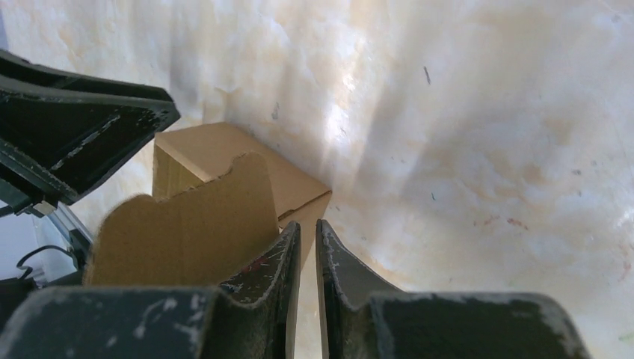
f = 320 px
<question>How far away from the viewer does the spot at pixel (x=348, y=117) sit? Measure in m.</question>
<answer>0.166 m.</answer>
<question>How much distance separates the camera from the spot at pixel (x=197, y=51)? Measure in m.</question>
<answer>0.221 m.</answer>
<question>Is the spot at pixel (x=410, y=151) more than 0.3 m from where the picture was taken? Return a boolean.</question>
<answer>False</answer>
